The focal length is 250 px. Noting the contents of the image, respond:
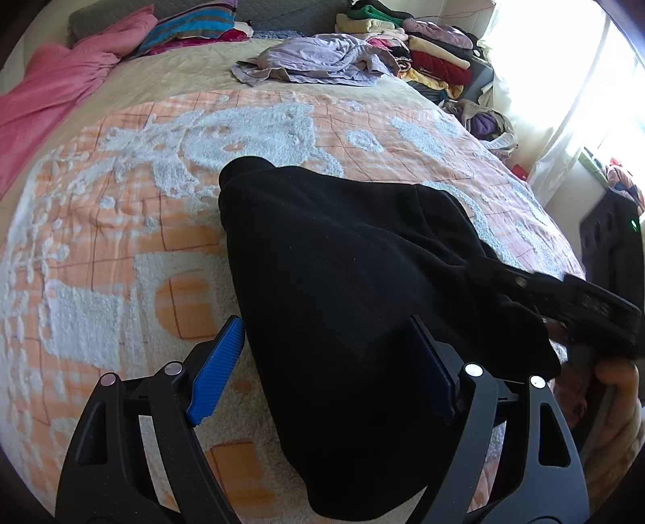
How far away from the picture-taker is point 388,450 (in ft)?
0.294

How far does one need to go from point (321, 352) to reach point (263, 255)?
2.39 inches

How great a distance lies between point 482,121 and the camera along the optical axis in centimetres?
109.2

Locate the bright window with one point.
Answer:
(564, 60)

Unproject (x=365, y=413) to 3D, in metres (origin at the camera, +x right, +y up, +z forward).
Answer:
(0.020, -0.072, 0.097)

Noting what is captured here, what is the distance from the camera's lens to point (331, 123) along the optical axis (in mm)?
358

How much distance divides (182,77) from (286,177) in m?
0.646

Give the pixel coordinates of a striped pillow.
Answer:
[189, 28]

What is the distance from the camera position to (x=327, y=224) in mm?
152

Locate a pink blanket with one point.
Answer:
(53, 96)

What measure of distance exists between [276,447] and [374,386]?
7.9 cm

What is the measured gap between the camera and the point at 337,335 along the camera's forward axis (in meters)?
0.112

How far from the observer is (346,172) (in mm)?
287

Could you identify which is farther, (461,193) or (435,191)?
(461,193)

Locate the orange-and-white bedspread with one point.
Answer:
[120, 225]

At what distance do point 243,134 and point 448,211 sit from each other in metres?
0.270

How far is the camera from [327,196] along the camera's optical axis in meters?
0.179

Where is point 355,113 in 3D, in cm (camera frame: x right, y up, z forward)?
(6.3, 27.0, 40.8)

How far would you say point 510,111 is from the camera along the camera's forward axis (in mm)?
1119

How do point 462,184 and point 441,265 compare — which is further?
point 462,184

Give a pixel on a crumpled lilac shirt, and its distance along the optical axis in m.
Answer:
(315, 60), 0.521 m

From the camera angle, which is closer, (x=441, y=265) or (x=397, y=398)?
(x=397, y=398)
